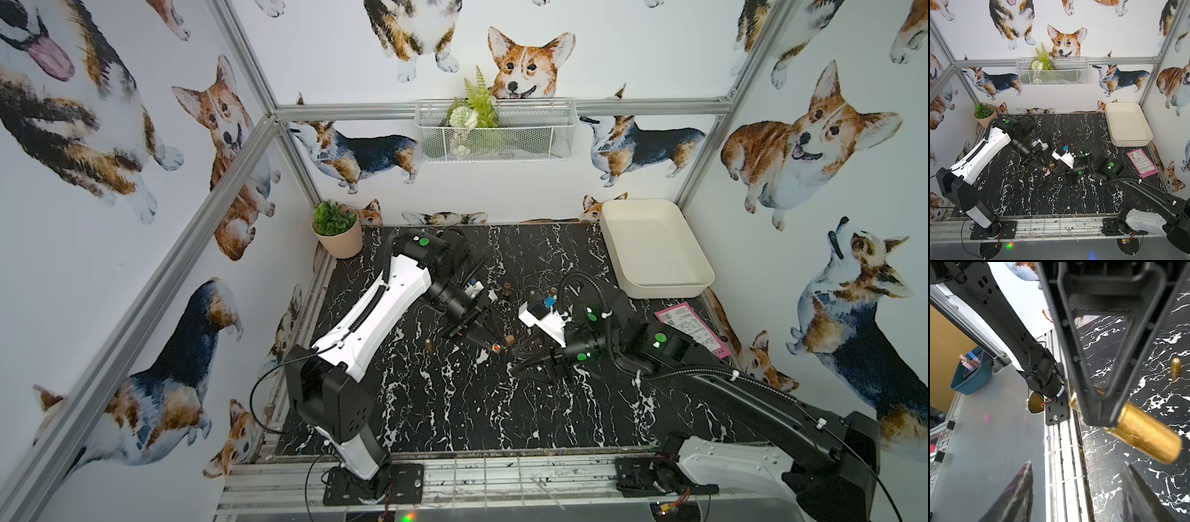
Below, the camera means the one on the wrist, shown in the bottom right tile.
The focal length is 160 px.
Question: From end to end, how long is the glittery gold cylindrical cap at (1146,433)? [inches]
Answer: End to end, the glittery gold cylindrical cap at (1146,433) spans about 1.3 inches.

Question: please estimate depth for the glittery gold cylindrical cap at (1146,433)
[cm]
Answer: The glittery gold cylindrical cap at (1146,433) is at a depth of 7.9 centimetres.

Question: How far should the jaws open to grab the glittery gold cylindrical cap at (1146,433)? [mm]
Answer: A gripper closing on the glittery gold cylindrical cap at (1146,433) needs an opening of about 17 millimetres.

